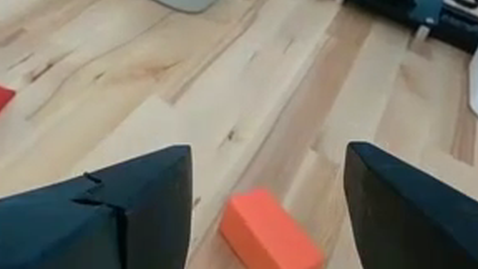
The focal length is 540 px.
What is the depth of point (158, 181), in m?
0.08
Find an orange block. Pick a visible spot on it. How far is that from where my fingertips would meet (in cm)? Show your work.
Where the fingertips would meet: pixel (269, 169), depth: about 11.0 cm
Orange block: pixel (268, 241), depth: about 31.3 cm
Forward = object depth - fingertip depth = 31.3 - 11.0 = 20.3 cm
Right of the fingertips: about 1.8 cm
Down from the fingertips: about 7.8 cm
Distance = sqrt(forward^2 + right^2 + down^2) = sqrt(20.3^2 + 1.8^2 + 7.8^2) = 21.8 cm
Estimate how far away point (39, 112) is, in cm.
38.9
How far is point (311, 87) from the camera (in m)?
0.50
